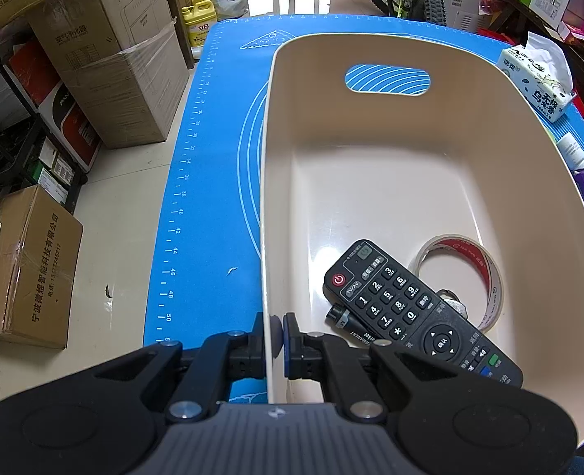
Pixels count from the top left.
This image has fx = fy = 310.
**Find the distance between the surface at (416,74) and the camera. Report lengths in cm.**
Approximately 36.3 cm.

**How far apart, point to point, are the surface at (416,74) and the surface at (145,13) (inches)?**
About 31.3 in, straight-line.

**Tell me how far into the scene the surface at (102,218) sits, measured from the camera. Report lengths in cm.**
Maybe 81.6 cm.

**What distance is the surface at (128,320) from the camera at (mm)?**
Roughly 678 mm.

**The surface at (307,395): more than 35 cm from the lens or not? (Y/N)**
N

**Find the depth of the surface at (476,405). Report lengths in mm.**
Depth: 51 mm.

